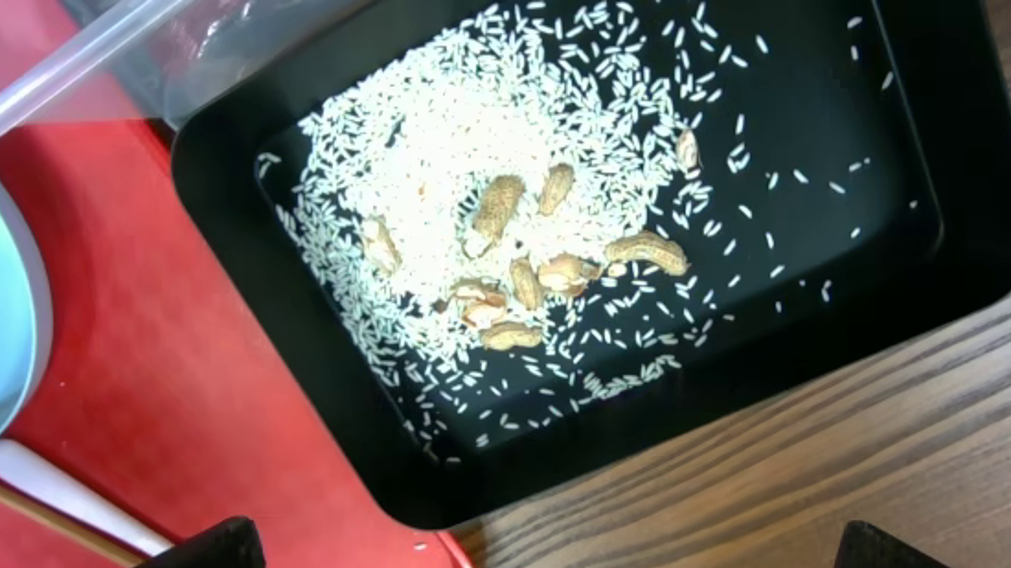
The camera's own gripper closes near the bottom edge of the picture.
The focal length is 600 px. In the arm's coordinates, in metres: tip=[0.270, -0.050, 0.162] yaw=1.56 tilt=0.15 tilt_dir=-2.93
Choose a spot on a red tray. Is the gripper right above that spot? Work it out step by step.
Red tray: at (171, 414)
Where the gripper would land: (562, 301)
Offset right in the picture ≈ -0.188 m
Offset up in the picture ≈ -0.061 m
Picture right, in the arm's axes = (cos(yaw), sin(yaw)) = (cos(1.56), sin(1.56)) = (0.011, 1.000)
Picture up, in the arm's axes = (-sin(yaw), cos(yaw)) = (-1.000, 0.011)
Move = offset right * picture right + offset up * picture up = -0.188 * (0.011, 1.000) + (-0.061) * (-1.000, 0.011) = (0.059, -0.189) m
New position = tip + move = (0.270, -0.050) + (0.059, -0.189) = (0.329, -0.239) m
Length of the move = sqrt(0.059^2 + (-0.189)^2) = 0.198 m
Lined up (within 0.02 m)? 0.198 >= 0.02, so no
